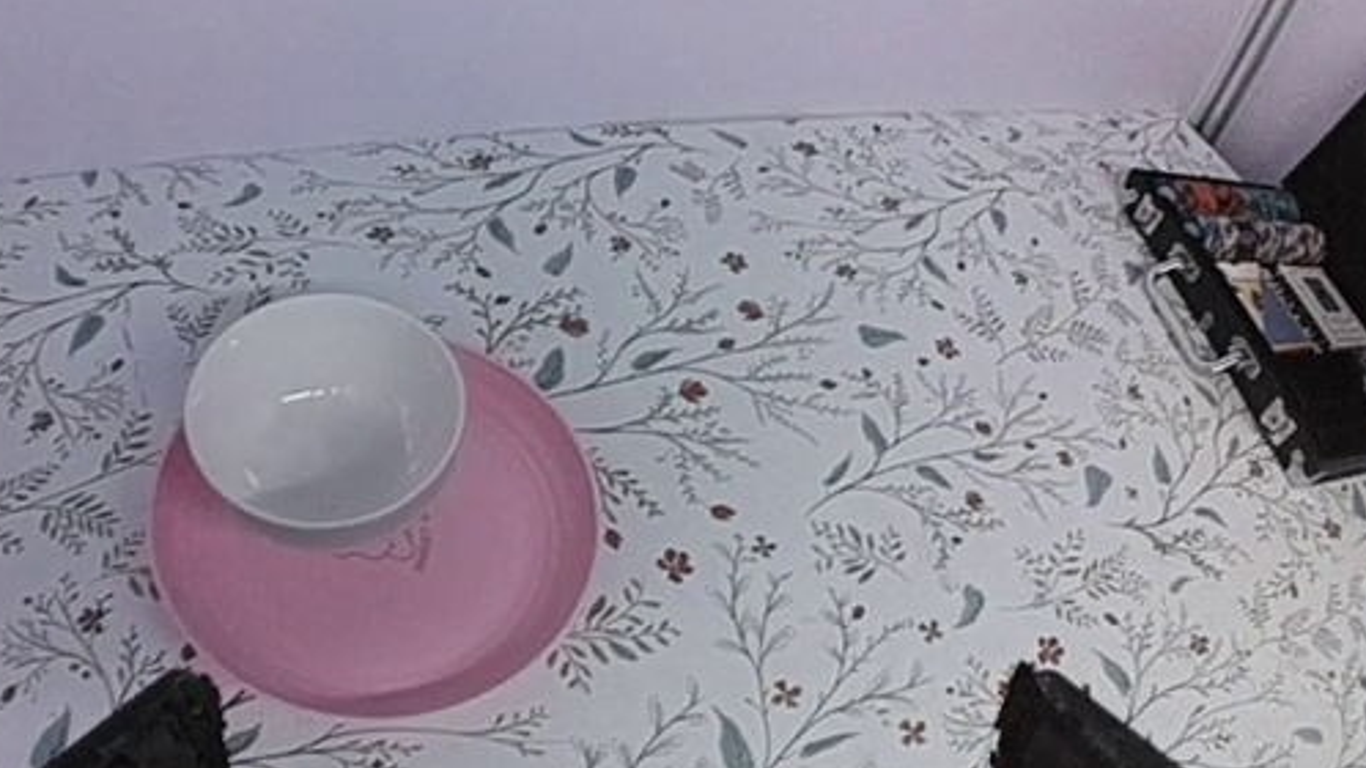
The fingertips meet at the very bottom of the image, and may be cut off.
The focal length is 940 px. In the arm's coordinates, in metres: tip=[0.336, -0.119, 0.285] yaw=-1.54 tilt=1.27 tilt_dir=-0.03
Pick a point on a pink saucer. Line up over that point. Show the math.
Pink saucer: at (407, 624)
Spot straight below the gripper: below the picture
Error right in the picture ≈ -0.038 m
Error up in the picture ≈ 0.131 m
Picture right, in the arm's axes = (cos(yaw), sin(yaw)) = (cos(-1.54), sin(-1.54)) = (0.031, -1.000)
Picture up, in the arm's axes = (-sin(yaw), cos(yaw)) = (1.000, 0.031)
Move = error right × picture right + error up × picture up = -0.038 × (0.031, -1.000) + 0.131 × (1.000, 0.031) = (0.130, 0.042) m
Target = tip + move = (0.336, -0.119) + (0.130, 0.042) = (0.466, -0.077) m
Length of the move = √(0.130² + 0.042²) = 0.137 m
Lined up before the move (within 0.02 m)? 0.137 ≥ 0.02, so no
